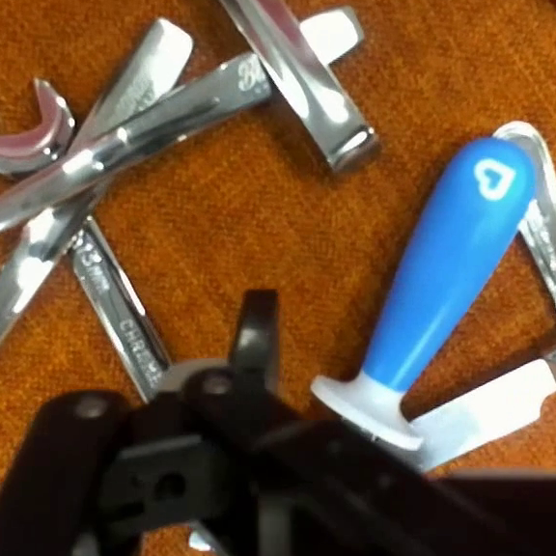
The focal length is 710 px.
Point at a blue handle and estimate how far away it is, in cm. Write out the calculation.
Position in the image: (474, 210)
Edge pixels: (381, 383), (512, 143)
Span in the image = sqrt((512 - 381)**2 + (383 - 143)**2) = 273 px
Physical span ~ 7.7 cm
Distance from the camera = focal length * physical span / span in the image = 710 * 7.7 / 273 = 20.0 cm
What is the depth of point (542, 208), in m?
0.210
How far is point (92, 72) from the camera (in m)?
0.193
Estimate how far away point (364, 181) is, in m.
0.206
